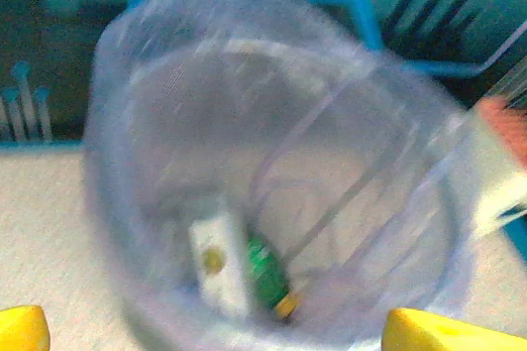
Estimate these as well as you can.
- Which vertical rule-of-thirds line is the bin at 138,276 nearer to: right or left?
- left
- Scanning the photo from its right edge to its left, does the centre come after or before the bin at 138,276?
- before
